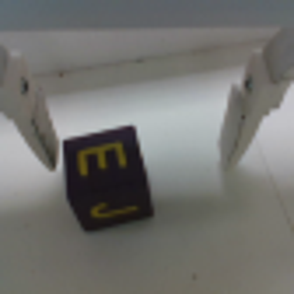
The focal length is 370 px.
The purple block located at (110, 180) measures 3.1 centimeters across.
In this image, the depth of the purple block located at (110, 180) is roughly 15.0 centimeters.
